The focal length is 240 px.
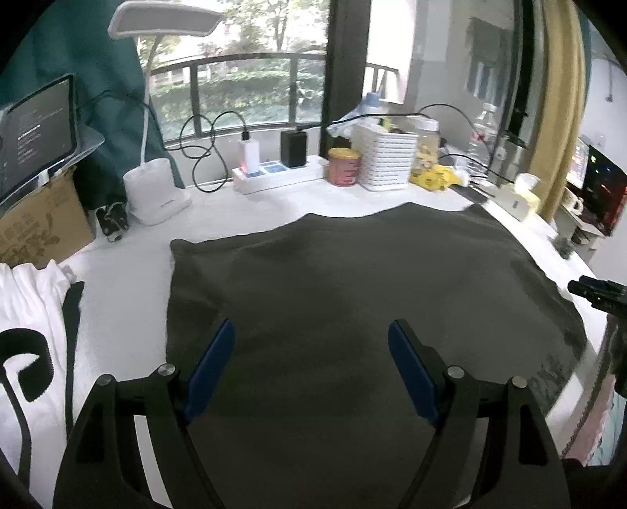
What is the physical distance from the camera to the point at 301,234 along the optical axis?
302mm

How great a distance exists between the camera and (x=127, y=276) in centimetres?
23.2

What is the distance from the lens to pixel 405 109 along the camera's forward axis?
180.2 cm

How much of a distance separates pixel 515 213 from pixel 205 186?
0.66 meters

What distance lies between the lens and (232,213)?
0.35 metres

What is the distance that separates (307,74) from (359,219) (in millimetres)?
374

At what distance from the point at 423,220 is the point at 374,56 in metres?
2.19

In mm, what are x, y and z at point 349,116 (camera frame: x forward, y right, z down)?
(403, 73, -273)

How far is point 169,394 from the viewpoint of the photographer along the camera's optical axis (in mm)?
58

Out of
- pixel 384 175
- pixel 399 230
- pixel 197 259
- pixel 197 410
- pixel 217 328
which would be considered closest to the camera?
pixel 197 410

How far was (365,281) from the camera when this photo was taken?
0.25 m

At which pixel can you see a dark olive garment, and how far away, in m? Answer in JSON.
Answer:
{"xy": [333, 282], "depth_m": 0.248}

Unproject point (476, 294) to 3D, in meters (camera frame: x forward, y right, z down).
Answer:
(0.241, 0.201, 0.044)

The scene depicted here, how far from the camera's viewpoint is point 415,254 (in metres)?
0.29

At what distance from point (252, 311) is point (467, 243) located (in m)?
0.31

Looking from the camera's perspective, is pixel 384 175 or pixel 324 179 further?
pixel 324 179

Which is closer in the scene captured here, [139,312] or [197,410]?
[197,410]

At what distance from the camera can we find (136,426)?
119 mm
